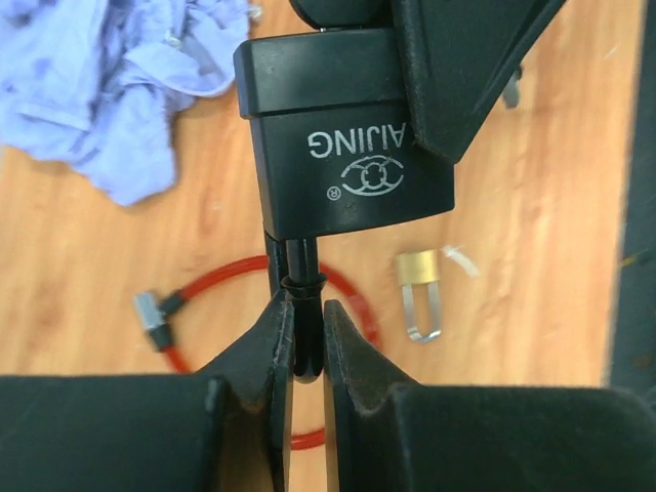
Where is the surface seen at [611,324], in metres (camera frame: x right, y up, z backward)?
(0.208, -0.058, -0.329)

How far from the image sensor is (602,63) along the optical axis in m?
0.358

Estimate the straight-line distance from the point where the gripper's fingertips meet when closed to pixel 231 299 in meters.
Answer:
0.292

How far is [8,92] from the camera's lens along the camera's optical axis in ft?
1.594

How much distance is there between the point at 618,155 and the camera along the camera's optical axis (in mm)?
343

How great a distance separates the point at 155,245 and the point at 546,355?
381 millimetres

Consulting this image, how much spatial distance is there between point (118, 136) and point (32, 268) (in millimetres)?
210

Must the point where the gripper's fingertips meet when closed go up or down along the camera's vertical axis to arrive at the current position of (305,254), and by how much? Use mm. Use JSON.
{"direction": "up", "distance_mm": 18}

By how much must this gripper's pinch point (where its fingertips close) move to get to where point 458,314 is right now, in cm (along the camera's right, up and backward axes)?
(11.1, -3.5, -21.0)

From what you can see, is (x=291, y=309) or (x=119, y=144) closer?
(x=291, y=309)

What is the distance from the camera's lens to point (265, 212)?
0.110 meters

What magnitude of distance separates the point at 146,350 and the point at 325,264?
0.210 m

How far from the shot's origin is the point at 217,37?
45.0cm

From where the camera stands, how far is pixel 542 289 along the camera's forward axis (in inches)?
13.52

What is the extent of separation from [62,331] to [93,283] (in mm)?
67

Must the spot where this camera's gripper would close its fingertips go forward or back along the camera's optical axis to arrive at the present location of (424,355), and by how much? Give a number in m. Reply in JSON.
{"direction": "forward", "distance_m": 0.213}

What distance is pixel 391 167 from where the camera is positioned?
0.108 meters

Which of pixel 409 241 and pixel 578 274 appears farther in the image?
pixel 409 241

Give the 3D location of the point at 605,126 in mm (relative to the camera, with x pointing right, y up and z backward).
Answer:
(215, 93, -350)

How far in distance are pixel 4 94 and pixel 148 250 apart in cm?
24.9

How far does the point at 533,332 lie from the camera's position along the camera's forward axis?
0.340m

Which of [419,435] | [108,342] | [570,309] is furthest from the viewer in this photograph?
[108,342]

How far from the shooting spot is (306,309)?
121 millimetres

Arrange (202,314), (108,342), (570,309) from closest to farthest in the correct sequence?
(570,309) < (202,314) < (108,342)

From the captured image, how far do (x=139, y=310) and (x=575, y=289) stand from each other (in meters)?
0.383

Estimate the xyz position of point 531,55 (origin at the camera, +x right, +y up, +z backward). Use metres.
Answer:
(0.171, 0.160, -0.377)

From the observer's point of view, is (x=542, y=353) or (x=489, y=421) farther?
(x=542, y=353)
